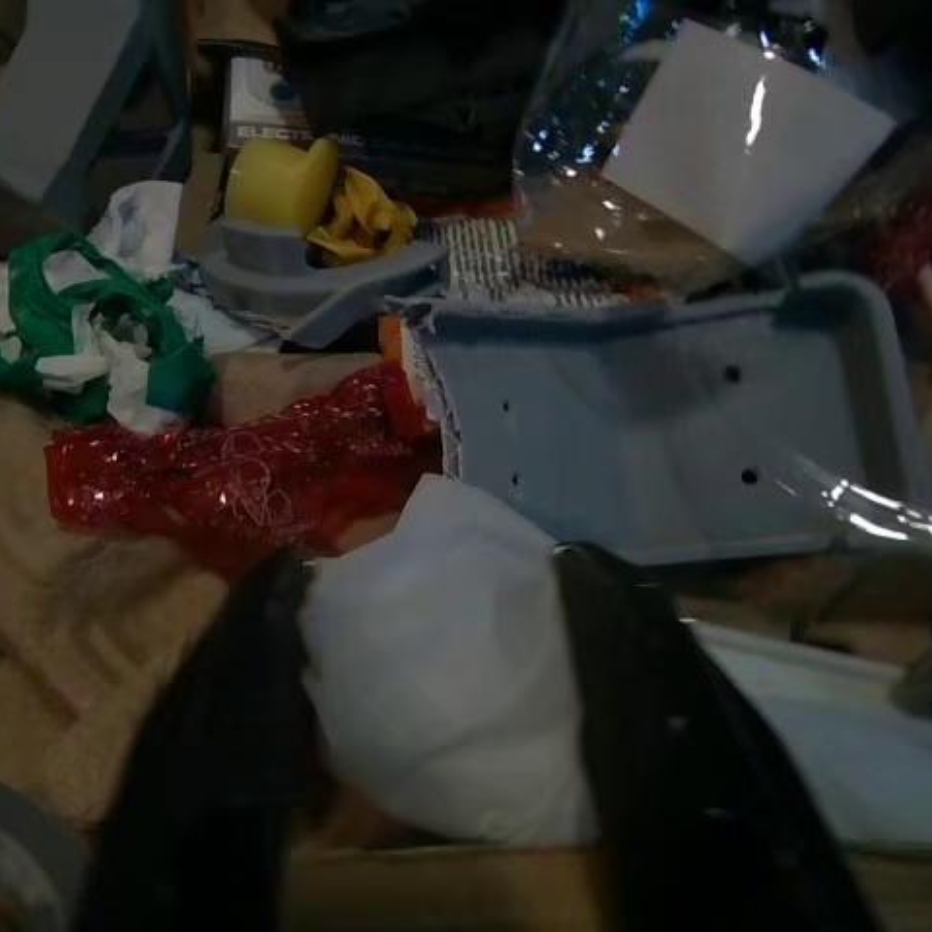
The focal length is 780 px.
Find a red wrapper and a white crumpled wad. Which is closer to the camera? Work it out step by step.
Red wrapper: pixel (230, 476), depth ≈ 14.2 cm
White crumpled wad: pixel (453, 670), depth ≈ 9.4 cm
Compare the depths: 9.4 < 14.2
Closer: white crumpled wad
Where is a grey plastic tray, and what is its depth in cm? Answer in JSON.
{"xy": [665, 437], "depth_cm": 14.7}
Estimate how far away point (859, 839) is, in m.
0.085
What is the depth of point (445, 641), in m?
0.095
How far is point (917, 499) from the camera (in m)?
0.135
